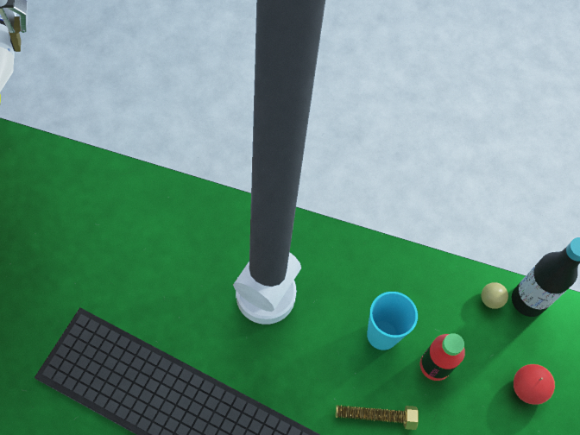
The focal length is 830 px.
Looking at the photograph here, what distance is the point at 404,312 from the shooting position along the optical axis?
1308 millimetres

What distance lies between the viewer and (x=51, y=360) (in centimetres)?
129.8

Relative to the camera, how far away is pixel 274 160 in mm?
891

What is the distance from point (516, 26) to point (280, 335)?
177.5 cm

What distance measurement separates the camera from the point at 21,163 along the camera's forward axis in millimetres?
1455

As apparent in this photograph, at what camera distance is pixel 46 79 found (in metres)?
2.556

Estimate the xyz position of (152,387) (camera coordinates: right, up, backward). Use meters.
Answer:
(-0.213, -0.264, -1.289)

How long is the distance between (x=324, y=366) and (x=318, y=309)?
0.096m

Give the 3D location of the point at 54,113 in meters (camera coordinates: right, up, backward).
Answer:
(-0.712, 0.315, -2.508)

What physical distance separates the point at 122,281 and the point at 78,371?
16.6cm

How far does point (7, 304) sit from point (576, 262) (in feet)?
2.911

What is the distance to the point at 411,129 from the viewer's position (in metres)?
2.553

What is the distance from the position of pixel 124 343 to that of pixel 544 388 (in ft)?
2.147

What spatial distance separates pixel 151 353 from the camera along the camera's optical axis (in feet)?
4.313

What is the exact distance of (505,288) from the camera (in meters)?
1.371

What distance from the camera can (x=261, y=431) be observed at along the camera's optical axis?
1.275 metres

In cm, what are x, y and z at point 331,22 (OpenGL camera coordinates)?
(13.5, 63.0, -270.4)

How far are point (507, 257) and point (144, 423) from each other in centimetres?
142.3
